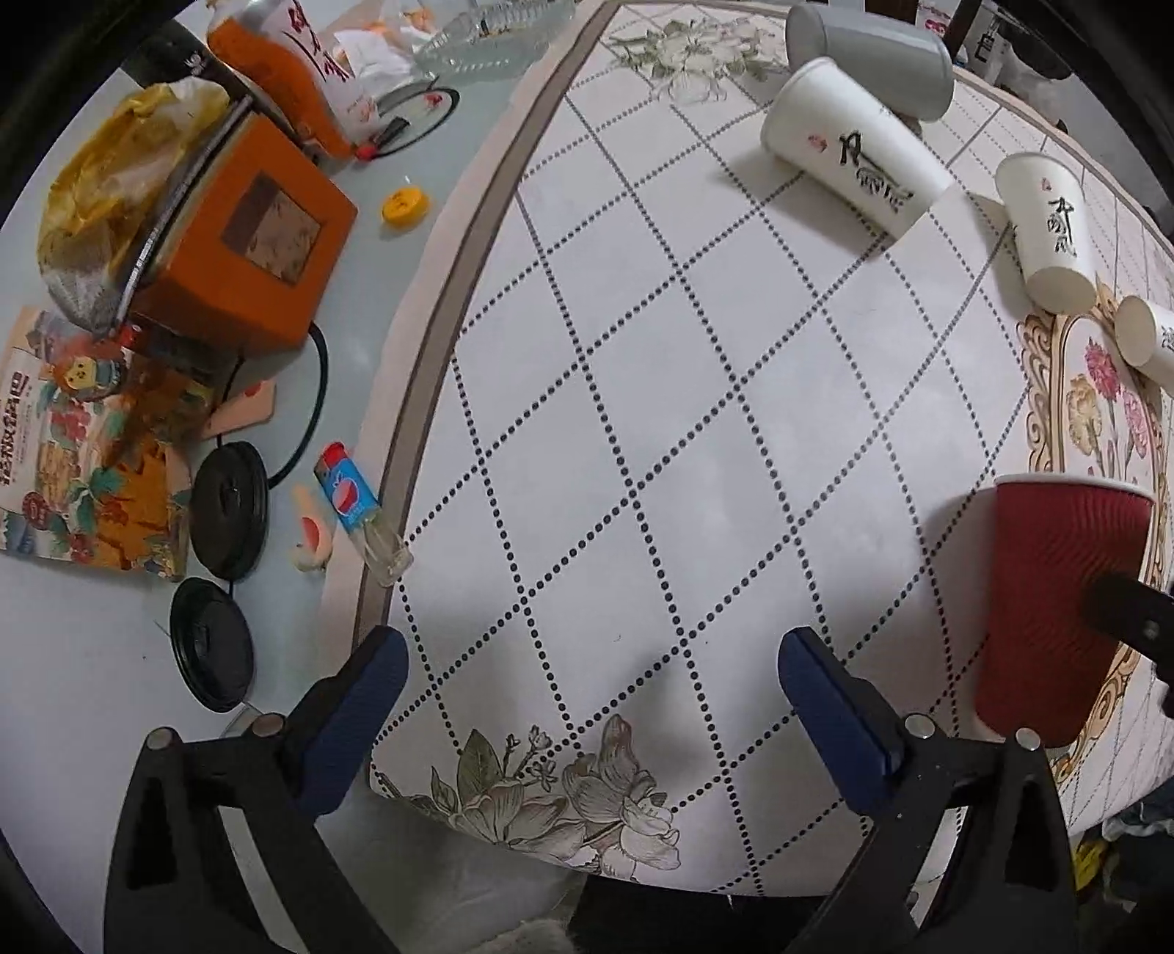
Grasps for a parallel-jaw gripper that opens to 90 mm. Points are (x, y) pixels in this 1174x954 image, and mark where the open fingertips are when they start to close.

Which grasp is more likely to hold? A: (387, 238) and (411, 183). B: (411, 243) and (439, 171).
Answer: A

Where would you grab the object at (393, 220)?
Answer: [[397, 236], [415, 183]]

